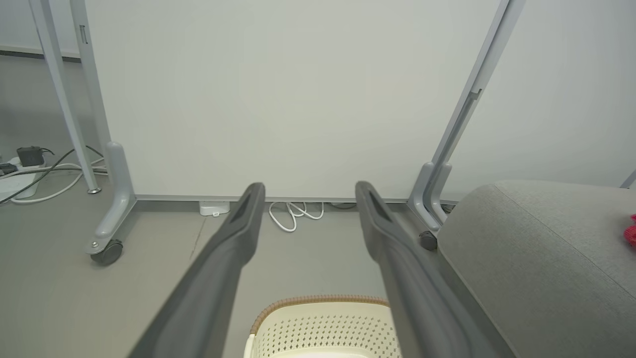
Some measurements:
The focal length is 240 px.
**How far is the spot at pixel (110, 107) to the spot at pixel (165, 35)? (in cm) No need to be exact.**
22 cm

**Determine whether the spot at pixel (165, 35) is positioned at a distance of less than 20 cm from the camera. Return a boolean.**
False

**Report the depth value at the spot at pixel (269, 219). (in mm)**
811 mm

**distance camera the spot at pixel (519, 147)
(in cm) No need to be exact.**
89 cm

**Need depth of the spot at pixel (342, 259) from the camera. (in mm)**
721 mm

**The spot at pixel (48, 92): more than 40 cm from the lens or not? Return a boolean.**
True

